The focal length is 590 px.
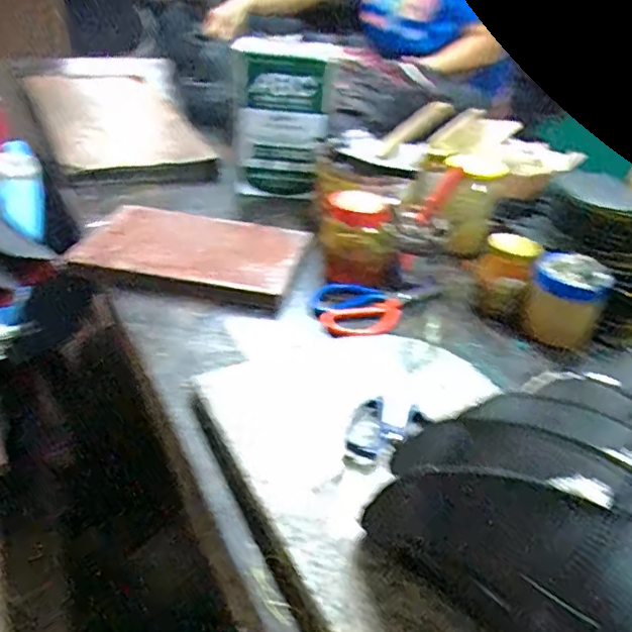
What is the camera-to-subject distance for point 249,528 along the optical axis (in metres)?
0.45

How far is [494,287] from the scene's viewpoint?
2.288 ft

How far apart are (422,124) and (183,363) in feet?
1.72

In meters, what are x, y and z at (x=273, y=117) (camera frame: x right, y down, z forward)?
(-0.067, -0.311, 0.918)

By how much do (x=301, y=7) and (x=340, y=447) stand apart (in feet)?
4.79

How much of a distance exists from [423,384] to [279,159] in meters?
0.53

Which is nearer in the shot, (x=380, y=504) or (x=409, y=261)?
(x=380, y=504)

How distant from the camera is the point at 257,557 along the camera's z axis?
0.43m

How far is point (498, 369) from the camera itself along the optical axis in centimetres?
63.3

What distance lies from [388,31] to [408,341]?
1107 millimetres

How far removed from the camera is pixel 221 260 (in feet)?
2.44

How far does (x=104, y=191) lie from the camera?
936mm

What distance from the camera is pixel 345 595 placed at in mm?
394

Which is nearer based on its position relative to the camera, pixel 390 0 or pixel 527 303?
pixel 527 303

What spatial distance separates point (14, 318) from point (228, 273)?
34.5 centimetres

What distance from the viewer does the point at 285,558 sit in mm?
416

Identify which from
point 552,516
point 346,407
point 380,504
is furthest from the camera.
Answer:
point 346,407

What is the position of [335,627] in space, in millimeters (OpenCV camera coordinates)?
(13, 200, 376)

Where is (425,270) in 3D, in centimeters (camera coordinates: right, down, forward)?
(14.6, -6.1, 78.2)

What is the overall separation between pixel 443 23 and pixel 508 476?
1.40 metres

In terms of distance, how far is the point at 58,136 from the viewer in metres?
1.04

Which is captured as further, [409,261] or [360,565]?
[409,261]

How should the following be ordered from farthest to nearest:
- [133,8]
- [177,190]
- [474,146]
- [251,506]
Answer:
[133,8] > [474,146] > [177,190] > [251,506]
